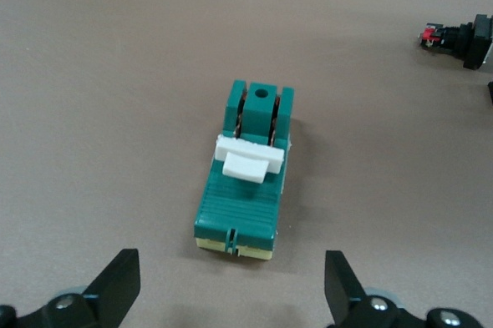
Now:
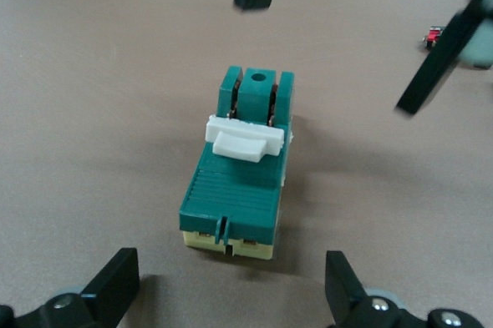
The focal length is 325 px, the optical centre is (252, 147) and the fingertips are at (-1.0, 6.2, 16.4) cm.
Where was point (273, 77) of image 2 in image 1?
[275, 92]
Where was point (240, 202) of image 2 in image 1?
[246, 215]
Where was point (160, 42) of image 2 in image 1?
[162, 34]
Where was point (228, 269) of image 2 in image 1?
[234, 267]
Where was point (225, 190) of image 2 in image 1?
[232, 204]
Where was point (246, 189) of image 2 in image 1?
[250, 203]
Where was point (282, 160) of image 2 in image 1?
[281, 175]
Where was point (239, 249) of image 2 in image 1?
[244, 252]
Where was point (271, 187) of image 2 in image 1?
[272, 201]
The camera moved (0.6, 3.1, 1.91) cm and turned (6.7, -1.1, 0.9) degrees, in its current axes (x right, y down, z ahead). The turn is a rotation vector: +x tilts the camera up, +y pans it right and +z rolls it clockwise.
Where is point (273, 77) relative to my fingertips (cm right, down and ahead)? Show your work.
Same point in image 1: (275, 92)
Lens distortion: small
Corrected for the turn = (275, 92) rotated by (-6.7, 1.1, -0.9) degrees = (280, 130)
Shift in y = 130 − 77 = 53 px
Pixels from centre = 130 − 147 = -17 px
Depth = (focal length × move down − pixels from centre × move ahead) ÷ shift = (325 × 3.1 − (-17) × 1.91) ÷ 53 = (1007.5 − (-32.47)) ÷ 53 = 1039.97 ÷ 53 = 19.6 cm
Right of the camera = (x − centre x) × depth ÷ focal length = (273 − 252) × 19.6 ÷ 325 = 1.3 cm
Down from the camera = (y − centre y) × depth ÷ focal length = (77 − 147) × 19.6 ÷ 325 = -4.2 cm
Offset = (right, down, depth) − fingertips = (1.3, -4.2, 19.6) − (-1.0, 6.2, 16.4) = (2.3, -10.4, 3.2) cm
Is that point where the fingertips would close? no
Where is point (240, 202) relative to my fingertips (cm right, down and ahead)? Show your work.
Same point in image 1: (246, 215)
Lens distortion: small
Corrected for the turn = (246, 215) rotated by (-6.7, 1.1, -0.9) degrees = (254, 256)
Shift in y = 256 − 202 = 54 px
Pixels from centre = 256 − 147 = 109 px
Depth = (focal length × move down − pixels from centre × move ahead) ÷ shift = (325 × 3.1 − 109 × 1.91) ÷ 54 = (1007.5 − 208.19) ÷ 54 = 799.31 ÷ 54 = 14.8 cm
Right of the camera = (x − centre x) × depth ÷ focal length = (240 − 252) × 14.8 ÷ 325 = -0.5 cm
Down from the camera = (y − centre y) × depth ÷ focal length = (202 − 147) × 14.8 ÷ 325 = 2.5 cm
Offset = (right, down, depth) − fingertips = (-0.5, 2.5, 14.8) − (-1.0, 6.2, 16.4) = (0.5, -3.7, -1.6) cm
Is that point where the fingertips would close? no
